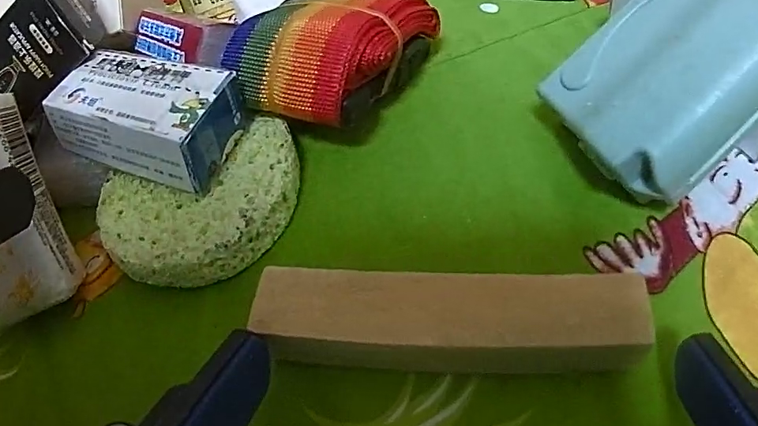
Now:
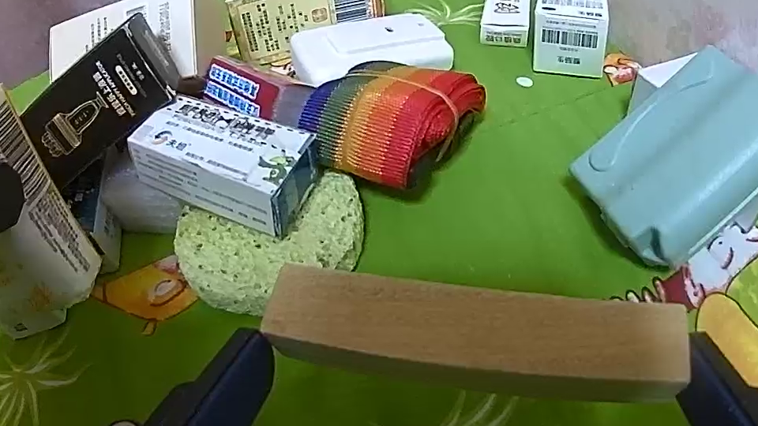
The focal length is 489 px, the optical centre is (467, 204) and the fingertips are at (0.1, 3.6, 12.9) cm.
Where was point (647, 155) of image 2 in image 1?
[629, 66]
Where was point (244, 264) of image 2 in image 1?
[163, 228]
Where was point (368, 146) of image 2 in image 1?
[295, 79]
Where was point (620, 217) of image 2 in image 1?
[600, 142]
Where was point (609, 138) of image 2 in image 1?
[582, 52]
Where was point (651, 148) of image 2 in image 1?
[633, 58]
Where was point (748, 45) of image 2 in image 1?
out of view
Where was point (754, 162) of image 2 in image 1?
out of view
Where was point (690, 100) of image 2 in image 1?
[676, 2]
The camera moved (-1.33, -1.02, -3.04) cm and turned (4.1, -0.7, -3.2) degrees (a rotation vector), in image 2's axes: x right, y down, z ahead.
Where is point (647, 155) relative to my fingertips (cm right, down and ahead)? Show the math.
Match in image 1: (629, 66)
Lens distortion: too large to triangulate
Depth by eye ≈ 16.7 cm
Right of the camera ≈ 6.5 cm
Down from the camera ≈ -1.8 cm
Offset = (right, down, depth) - fingertips = (6.5, -1.8, 16.7) - (0.1, 3.6, 12.9) = (6.4, -5.4, 3.8) cm
Between the fingers? no
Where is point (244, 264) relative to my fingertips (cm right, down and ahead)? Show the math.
Match in image 1: (163, 228)
Lens distortion: too large to triangulate
Depth by eye ≈ 16.1 cm
Right of the camera ≈ -8.0 cm
Down from the camera ≈ 2.2 cm
Offset = (right, down, depth) - fingertips = (-8.0, 2.2, 16.1) - (0.1, 3.6, 12.9) = (-8.1, -1.4, 3.2) cm
Between the fingers? no
